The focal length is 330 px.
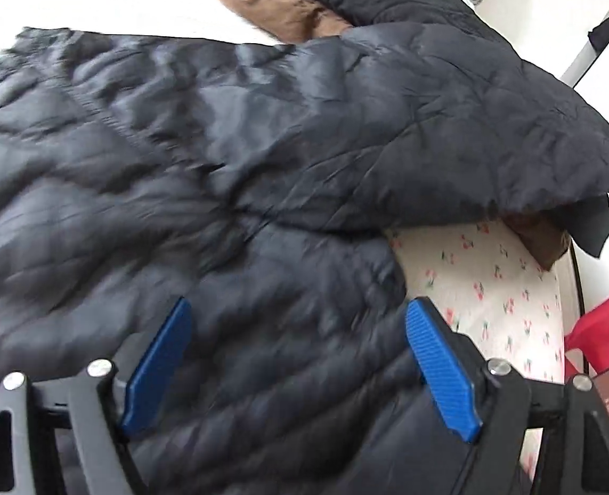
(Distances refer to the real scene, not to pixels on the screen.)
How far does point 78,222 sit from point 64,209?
1.5 centimetres

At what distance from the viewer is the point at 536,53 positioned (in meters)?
1.107

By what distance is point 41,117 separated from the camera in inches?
6.37

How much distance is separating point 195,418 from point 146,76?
0.708 ft

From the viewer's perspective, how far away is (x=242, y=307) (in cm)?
15.7

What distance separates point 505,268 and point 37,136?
0.408 metres

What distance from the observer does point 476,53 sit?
0.221 m

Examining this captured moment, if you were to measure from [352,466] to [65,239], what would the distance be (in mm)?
178

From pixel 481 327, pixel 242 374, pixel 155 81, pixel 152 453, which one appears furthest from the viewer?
pixel 481 327

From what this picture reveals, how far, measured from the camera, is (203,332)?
0.144m

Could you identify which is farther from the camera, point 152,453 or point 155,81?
point 155,81

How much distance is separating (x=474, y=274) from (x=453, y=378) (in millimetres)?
217

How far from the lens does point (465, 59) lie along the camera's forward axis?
219 millimetres

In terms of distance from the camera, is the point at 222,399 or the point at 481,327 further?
the point at 481,327

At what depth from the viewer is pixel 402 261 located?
0.789 feet

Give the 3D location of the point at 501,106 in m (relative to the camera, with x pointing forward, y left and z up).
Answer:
(0.208, -0.159, 0.108)

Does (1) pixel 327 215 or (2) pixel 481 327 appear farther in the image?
(2) pixel 481 327

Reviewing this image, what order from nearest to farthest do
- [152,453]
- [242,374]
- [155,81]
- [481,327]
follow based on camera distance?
[152,453]
[242,374]
[155,81]
[481,327]

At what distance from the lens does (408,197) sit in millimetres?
198

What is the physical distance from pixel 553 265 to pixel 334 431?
34.1 cm

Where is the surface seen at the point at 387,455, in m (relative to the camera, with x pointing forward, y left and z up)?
(0.140, -0.042, -0.108)

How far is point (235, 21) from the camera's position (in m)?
0.338

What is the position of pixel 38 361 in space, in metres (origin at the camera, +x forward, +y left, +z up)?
(0.105, 0.120, -0.056)
